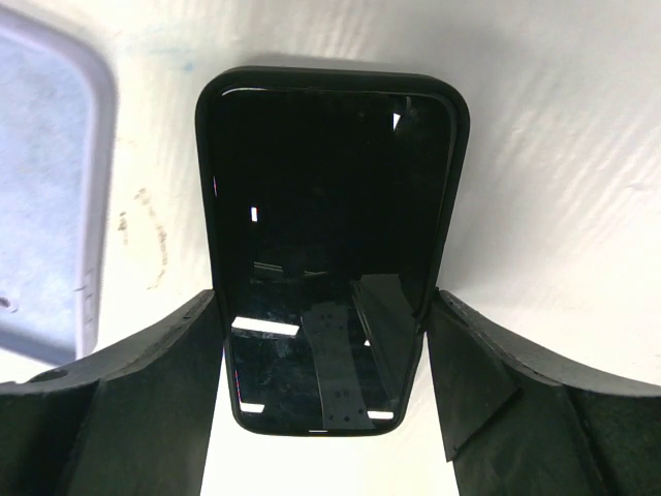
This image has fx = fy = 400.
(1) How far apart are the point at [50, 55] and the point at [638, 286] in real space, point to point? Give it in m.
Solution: 0.209
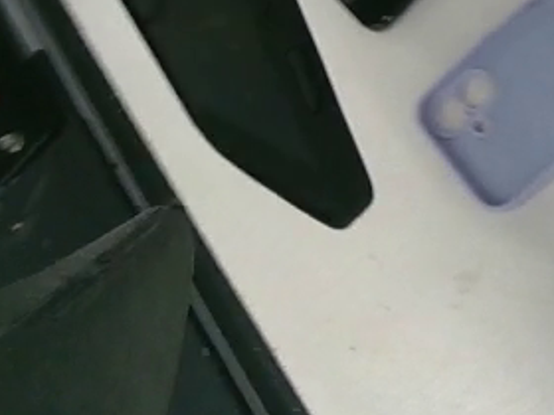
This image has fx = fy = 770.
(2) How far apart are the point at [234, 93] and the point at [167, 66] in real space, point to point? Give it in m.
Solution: 0.033
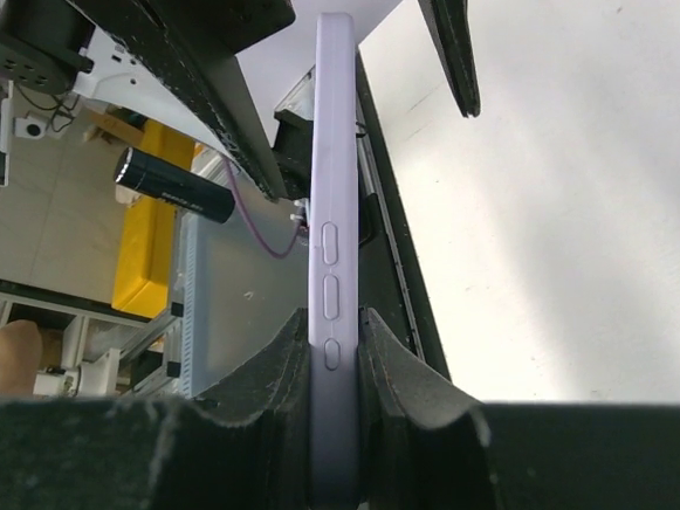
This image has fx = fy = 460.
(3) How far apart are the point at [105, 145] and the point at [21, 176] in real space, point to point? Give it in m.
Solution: 0.526
